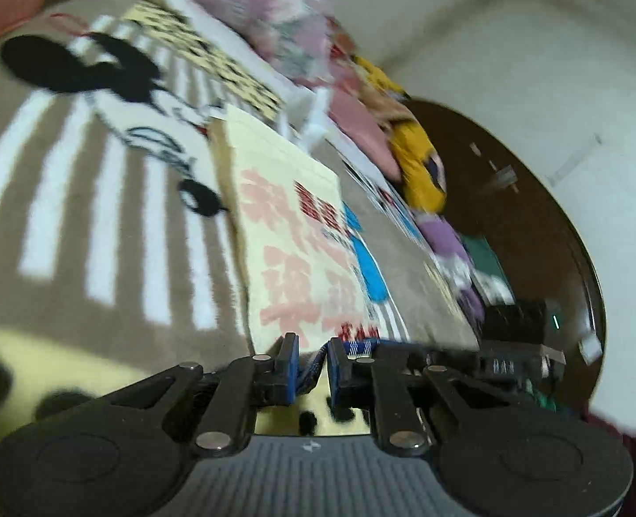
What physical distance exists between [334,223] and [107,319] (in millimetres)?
207

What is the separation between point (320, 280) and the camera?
0.679 ft

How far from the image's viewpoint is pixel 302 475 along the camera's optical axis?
0.158 feet

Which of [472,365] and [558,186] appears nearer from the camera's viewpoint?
[472,365]

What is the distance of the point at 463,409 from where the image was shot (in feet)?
0.227

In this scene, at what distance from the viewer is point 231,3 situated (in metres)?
0.708

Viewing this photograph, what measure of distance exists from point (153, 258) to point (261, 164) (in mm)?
116

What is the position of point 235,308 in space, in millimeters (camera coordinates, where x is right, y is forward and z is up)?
(-36, 141, -22)

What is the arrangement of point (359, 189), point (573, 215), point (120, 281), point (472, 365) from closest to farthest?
point (120, 281) → point (472, 365) → point (359, 189) → point (573, 215)

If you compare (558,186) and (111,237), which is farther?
(558,186)

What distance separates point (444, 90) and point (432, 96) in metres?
0.087

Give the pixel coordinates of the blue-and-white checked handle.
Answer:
[313,367]

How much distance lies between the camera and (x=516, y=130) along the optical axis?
1352 millimetres

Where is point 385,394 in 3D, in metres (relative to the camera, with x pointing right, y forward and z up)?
(0.019, 0.084, -0.037)

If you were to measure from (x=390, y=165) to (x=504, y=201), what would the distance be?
56.7cm

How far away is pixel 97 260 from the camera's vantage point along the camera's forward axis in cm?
9.2

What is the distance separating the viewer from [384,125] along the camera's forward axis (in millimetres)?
1452

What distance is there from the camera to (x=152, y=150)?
15.0 centimetres
